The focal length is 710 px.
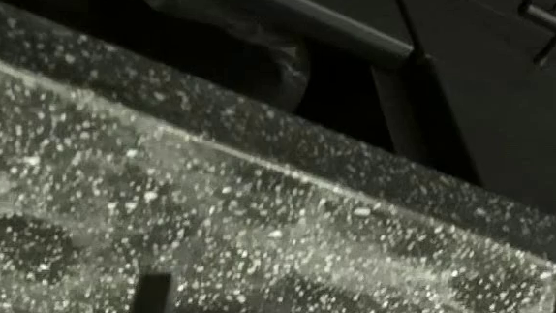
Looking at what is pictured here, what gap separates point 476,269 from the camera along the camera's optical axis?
276 millimetres

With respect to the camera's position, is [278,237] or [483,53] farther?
[483,53]

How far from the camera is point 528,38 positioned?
0.557m

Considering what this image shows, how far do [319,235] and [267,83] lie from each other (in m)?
0.194

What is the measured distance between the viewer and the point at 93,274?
26.7cm

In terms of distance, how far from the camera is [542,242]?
11.05 inches

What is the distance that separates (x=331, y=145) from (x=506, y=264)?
0.082 meters

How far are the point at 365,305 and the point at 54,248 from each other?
0.407ft

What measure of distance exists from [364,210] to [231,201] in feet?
0.156

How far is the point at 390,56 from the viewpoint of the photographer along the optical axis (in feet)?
1.384

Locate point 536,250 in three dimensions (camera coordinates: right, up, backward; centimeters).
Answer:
(9.7, -3.6, -27.5)

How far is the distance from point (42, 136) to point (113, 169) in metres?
0.026

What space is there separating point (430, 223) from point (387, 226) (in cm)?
1.5

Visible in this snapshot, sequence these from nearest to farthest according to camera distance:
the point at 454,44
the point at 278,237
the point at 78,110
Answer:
the point at 78,110 → the point at 278,237 → the point at 454,44

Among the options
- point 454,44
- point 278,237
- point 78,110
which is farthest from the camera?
point 454,44

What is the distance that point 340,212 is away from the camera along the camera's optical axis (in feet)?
0.834

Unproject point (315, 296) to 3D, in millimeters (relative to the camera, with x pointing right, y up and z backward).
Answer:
(15, -55, -280)

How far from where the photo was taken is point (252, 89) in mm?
442

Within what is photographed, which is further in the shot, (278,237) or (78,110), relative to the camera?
(278,237)

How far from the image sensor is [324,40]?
41.6 cm

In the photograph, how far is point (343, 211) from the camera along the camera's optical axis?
0.254 meters

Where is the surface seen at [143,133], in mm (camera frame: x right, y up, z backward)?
(-44, 7, -229)
